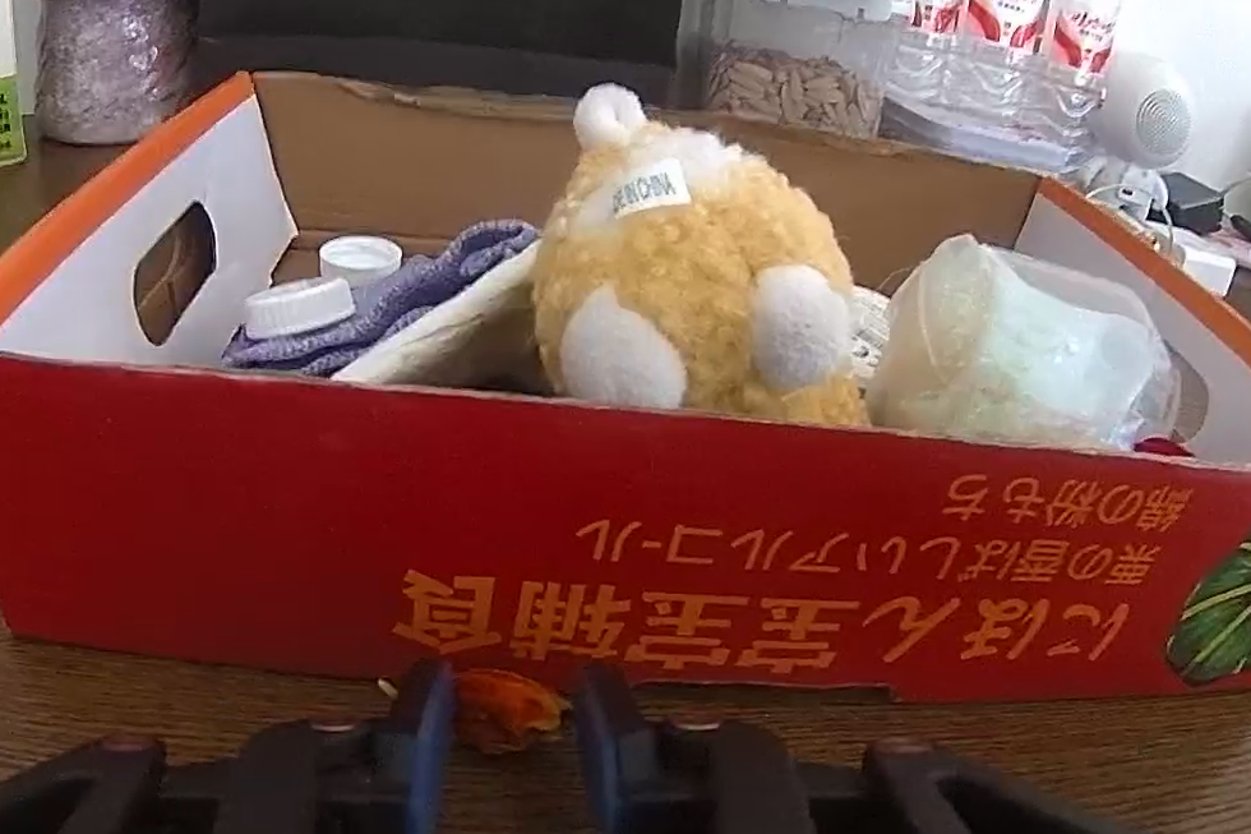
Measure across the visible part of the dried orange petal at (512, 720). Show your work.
Real size ≈ 1.5 cm
Edges: (510, 672), (514, 751)
Size in the image = √((514 - 510)² + (751 - 672)²) = 79 px
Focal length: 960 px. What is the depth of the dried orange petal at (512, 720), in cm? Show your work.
Depth = focal length · real size / size in the image = 960 · 1.5 / 79 = 18.2 cm
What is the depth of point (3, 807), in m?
0.08
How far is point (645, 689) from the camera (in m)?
0.19
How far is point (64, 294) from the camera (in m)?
0.19
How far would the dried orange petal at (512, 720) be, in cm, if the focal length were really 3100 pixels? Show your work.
Depth = focal length · real size / size in the image = 3100 · 1.5 / 79 = 58.9 cm
